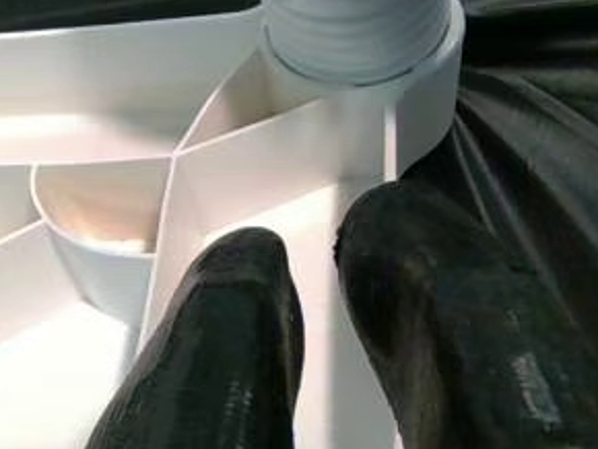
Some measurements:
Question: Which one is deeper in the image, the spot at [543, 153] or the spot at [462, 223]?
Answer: The spot at [543, 153]

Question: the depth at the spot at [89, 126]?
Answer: 0.241 m

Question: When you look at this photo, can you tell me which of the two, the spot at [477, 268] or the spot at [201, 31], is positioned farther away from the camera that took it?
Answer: The spot at [201, 31]

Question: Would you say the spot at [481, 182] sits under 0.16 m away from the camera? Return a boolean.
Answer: False

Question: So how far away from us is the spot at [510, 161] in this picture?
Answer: 0.216 m

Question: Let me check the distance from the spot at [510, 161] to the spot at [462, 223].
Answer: 0.136 m

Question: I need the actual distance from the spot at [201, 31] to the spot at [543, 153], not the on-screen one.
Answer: 0.094 m

